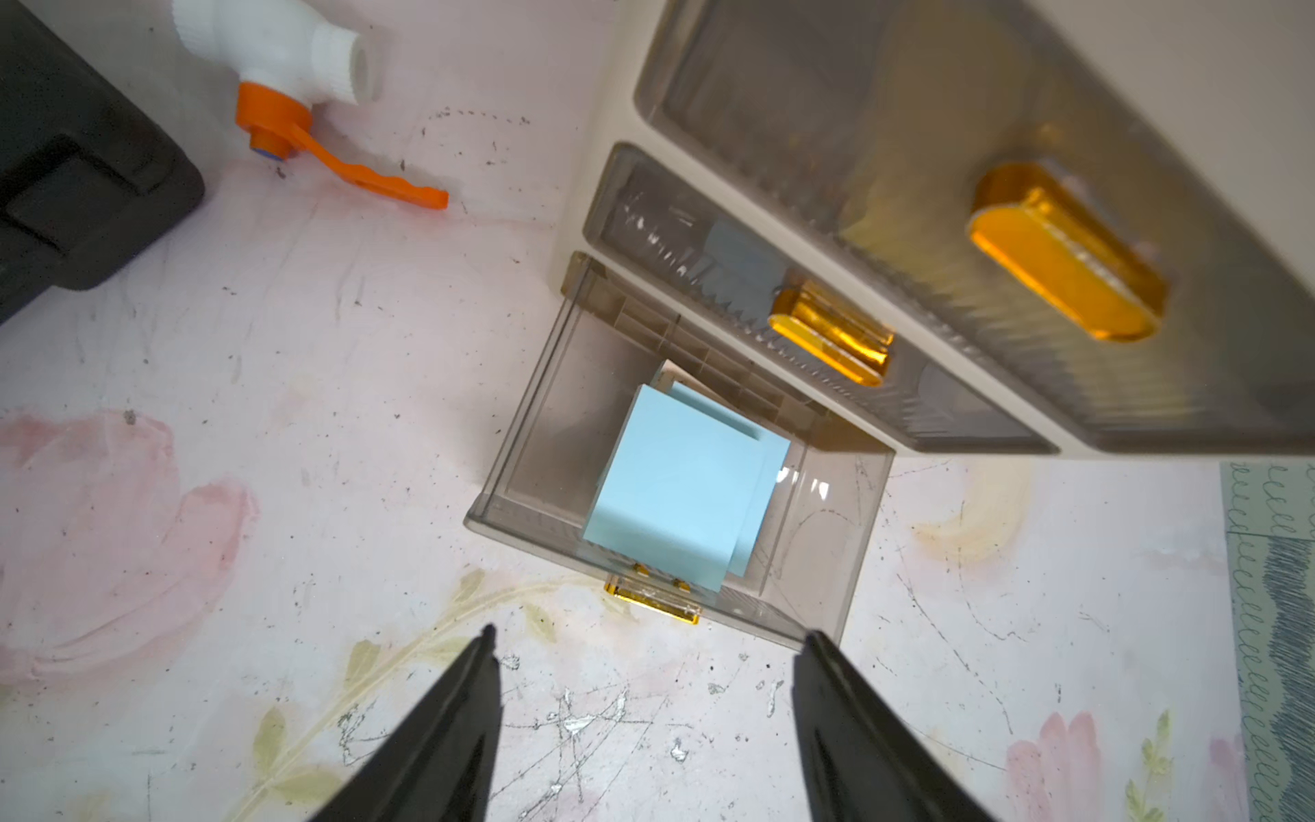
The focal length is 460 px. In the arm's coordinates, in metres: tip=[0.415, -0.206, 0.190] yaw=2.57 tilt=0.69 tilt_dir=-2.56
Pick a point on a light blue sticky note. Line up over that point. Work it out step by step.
Light blue sticky note: at (682, 472)
Going straight down, the gripper lands at: (551, 545)
Error right in the picture ≈ 0.059 m
Error up in the picture ≈ 0.036 m
Picture right, in the arm's axes = (cos(yaw), sin(yaw)) = (cos(2.57), sin(2.57)) = (-0.841, 0.541)
Picture up, in the arm's axes = (-sin(yaw), cos(yaw)) = (-0.541, -0.841)
Move = error right × picture right + error up × picture up = 0.059 × (-0.841, 0.541) + 0.036 × (-0.541, -0.841) = (-0.069, 0.002) m
Target = tip + move = (0.415, -0.206) + (-0.069, 0.002) = (0.346, -0.204) m
Length of the move = √((-0.069)² + 0.002²) = 0.069 m
Already lined up (within 0.02 m)? 0.069 ≥ 0.02, so no
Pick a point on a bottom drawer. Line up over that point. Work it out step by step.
Bottom drawer: at (614, 338)
Going straight down, the gripper lands at: (551, 545)
Error right in the picture ≈ 0.035 m
Error up in the picture ≈ 0.113 m
Picture right, in the arm's axes = (cos(yaw), sin(yaw)) = (cos(2.57), sin(2.57)) = (-0.841, 0.541)
Picture up, in the arm's axes = (-sin(yaw), cos(yaw)) = (-0.541, -0.841)
Move = error right × picture right + error up × picture up = 0.035 × (-0.841, 0.541) + 0.113 × (-0.541, -0.841) = (-0.091, -0.076) m
Target = tip + move = (0.415, -0.206) + (-0.091, -0.076) = (0.324, -0.282) m
Length of the move = √((-0.091)² + (-0.076)²) = 0.119 m
Already lined up (within 0.02 m)? 0.119 ≥ 0.02, so no
